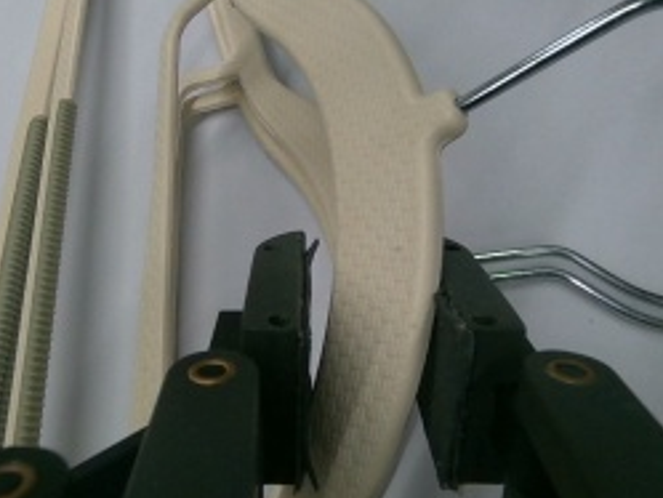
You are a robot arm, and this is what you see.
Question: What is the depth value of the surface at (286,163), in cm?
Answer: About 16cm

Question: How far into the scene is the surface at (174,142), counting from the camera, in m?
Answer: About 0.18m

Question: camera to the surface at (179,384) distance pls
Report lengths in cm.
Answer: About 7cm

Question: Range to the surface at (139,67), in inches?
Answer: About 8in

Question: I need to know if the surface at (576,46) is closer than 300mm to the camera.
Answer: Yes

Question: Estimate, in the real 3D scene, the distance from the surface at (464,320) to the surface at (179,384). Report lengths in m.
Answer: About 0.04m

